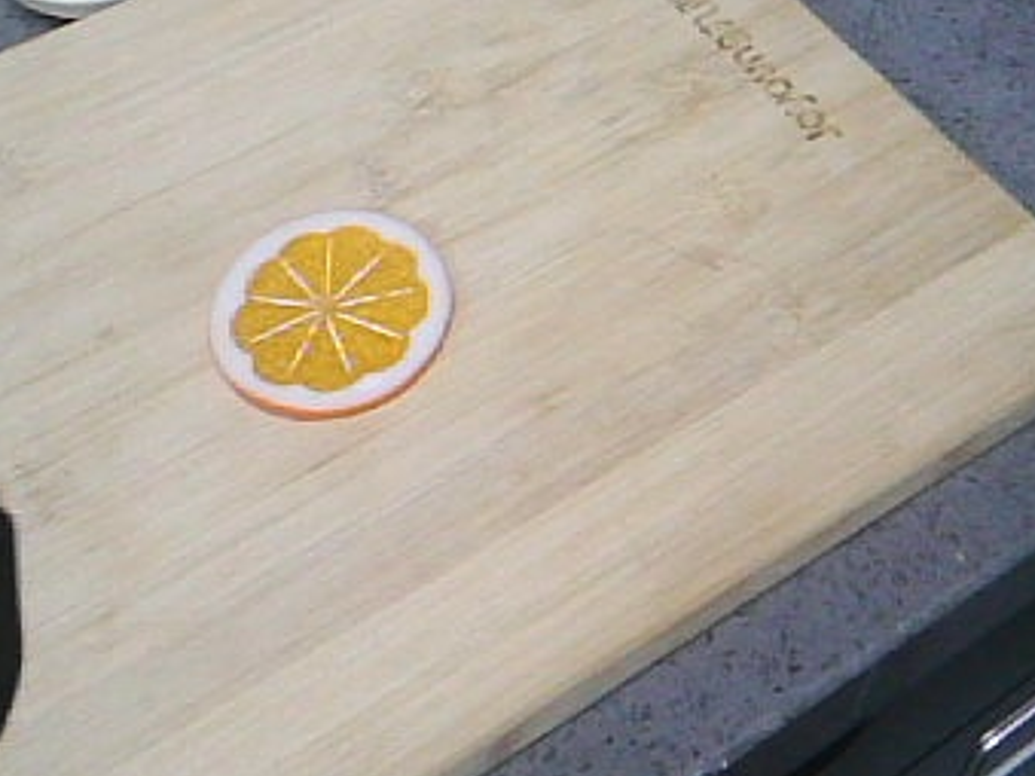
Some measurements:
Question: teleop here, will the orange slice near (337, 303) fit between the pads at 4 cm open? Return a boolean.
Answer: false

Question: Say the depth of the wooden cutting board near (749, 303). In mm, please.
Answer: It's about 355 mm away.

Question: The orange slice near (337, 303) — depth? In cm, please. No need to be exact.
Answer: It's roughly 36 cm from the lens.

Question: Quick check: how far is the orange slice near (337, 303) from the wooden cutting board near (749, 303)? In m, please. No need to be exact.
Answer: Best guess: 0.10 m.

